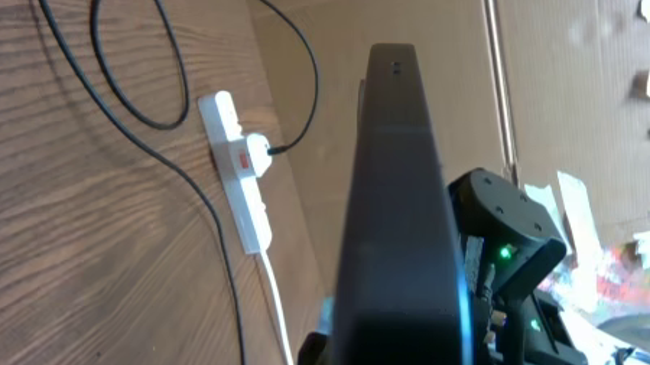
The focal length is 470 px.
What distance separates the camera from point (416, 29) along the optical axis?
2.886 feet

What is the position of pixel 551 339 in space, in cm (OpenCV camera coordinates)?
(14.7, 10.3, 29.1)

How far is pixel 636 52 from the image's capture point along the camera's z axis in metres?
0.833

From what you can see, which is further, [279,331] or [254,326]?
[279,331]

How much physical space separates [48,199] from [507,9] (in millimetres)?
813

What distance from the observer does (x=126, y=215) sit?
38.3 centimetres

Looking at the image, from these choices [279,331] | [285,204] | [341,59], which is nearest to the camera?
[279,331]

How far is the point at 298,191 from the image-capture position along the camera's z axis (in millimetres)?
977

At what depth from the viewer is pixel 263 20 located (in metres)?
0.916

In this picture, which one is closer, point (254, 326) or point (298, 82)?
point (254, 326)

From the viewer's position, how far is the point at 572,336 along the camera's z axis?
308 millimetres

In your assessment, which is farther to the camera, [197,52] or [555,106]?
[555,106]

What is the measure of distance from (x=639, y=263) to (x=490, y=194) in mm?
899

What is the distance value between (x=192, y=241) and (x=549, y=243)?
0.346m

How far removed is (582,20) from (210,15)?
2.150 feet

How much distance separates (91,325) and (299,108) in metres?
0.679

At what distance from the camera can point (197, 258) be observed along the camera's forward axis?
484 millimetres

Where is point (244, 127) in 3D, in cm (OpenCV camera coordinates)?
(-11.9, -8.2, 72.4)

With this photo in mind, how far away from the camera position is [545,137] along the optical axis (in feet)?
2.924

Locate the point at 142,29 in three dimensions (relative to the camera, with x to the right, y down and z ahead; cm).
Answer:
(-17.7, -14.9, 47.6)

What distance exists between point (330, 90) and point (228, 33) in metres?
0.247

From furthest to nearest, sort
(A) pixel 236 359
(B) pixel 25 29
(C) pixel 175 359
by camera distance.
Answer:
(A) pixel 236 359
(C) pixel 175 359
(B) pixel 25 29

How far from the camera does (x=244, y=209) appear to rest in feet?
1.963
